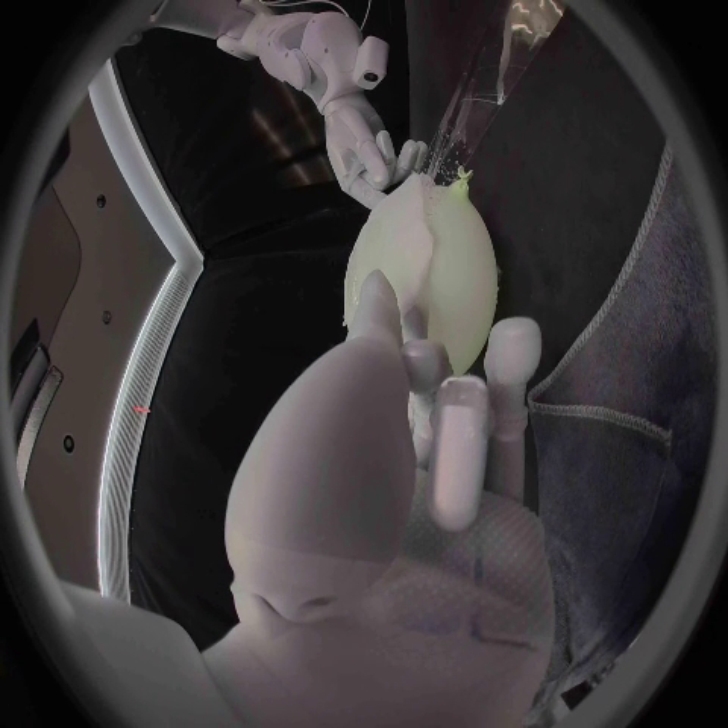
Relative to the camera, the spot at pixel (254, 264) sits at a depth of 36.3 inches.
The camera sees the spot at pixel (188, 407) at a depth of 28.2 inches.
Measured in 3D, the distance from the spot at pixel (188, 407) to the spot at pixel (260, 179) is 36.7 inches.
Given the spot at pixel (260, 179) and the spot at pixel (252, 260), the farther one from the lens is the spot at pixel (252, 260).
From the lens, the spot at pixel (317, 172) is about 31.3 inches away.
